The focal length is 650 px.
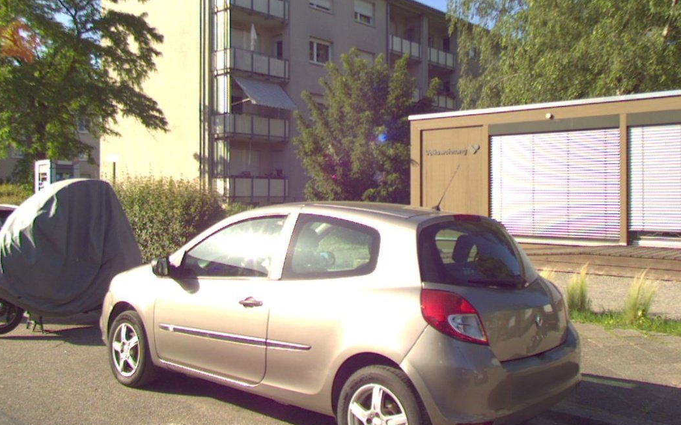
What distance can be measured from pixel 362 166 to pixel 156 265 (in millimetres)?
10863

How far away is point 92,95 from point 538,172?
16.0 metres

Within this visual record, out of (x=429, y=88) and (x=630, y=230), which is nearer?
(x=630, y=230)

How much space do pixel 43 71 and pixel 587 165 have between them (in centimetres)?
1969

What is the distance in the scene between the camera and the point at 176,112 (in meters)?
28.9

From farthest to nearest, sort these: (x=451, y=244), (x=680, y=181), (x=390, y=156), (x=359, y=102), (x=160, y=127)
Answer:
(x=160, y=127) > (x=359, y=102) > (x=390, y=156) > (x=680, y=181) > (x=451, y=244)

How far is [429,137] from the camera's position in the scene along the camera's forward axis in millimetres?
14798

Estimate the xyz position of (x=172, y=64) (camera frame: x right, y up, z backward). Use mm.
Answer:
(-7678, 6584, -29073)

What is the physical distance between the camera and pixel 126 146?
31674 mm

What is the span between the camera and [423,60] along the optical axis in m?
38.1

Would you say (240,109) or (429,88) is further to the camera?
(240,109)

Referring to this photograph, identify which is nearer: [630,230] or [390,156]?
[630,230]

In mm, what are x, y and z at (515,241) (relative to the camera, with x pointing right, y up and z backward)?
(1116, -181, -4236)

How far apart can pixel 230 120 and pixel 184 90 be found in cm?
322

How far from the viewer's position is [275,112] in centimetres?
3038

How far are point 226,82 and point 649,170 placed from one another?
18.8 meters

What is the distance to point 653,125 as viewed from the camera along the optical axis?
38.8 feet

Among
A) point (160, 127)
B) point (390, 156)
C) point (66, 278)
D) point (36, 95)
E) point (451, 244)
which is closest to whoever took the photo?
point (451, 244)

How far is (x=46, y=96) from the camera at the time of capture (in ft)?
72.8

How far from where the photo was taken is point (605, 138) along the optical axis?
12337mm

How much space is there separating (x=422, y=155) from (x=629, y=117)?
175 inches

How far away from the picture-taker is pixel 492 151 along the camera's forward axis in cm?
1383

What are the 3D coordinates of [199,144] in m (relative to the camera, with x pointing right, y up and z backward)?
(-6.11, 2.87, -27.77)
